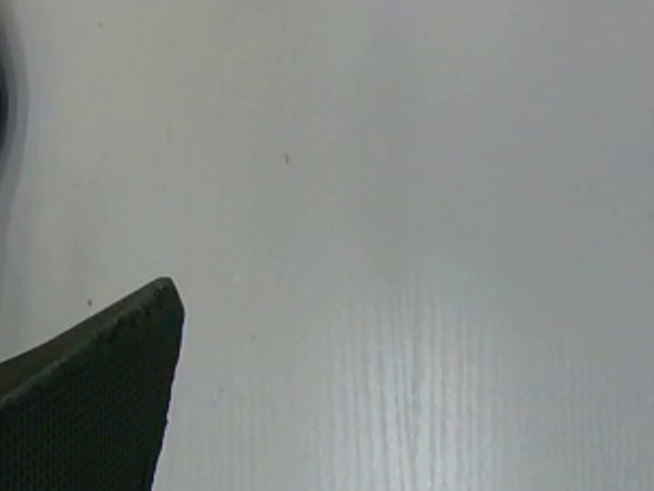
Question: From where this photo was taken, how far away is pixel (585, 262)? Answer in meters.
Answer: 0.317 m

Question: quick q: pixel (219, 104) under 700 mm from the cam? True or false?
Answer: True

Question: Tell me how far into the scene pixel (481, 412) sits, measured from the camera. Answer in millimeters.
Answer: 329 mm

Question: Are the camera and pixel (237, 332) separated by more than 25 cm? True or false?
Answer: True

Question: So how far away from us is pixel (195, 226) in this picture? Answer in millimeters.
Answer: 394 mm

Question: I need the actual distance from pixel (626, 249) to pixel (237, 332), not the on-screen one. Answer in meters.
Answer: 0.170 m

